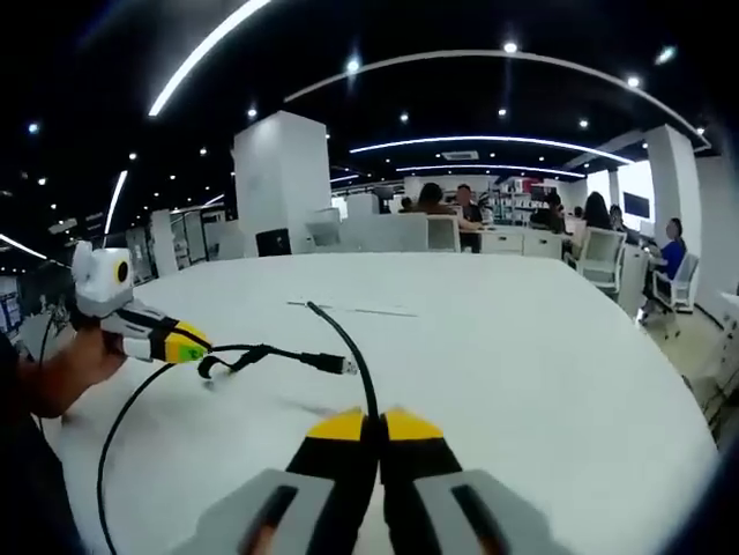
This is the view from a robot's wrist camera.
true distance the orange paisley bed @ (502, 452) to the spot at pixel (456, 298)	not visible
